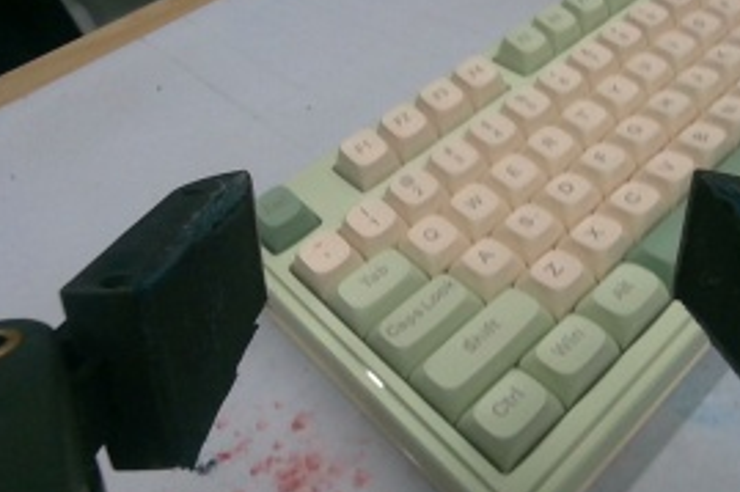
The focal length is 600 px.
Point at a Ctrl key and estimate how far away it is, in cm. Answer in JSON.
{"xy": [515, 413], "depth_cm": 14.8}
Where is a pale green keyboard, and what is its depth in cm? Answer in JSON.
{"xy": [471, 240], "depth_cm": 19.1}
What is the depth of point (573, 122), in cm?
21.4
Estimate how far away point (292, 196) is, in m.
0.201
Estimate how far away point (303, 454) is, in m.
0.180
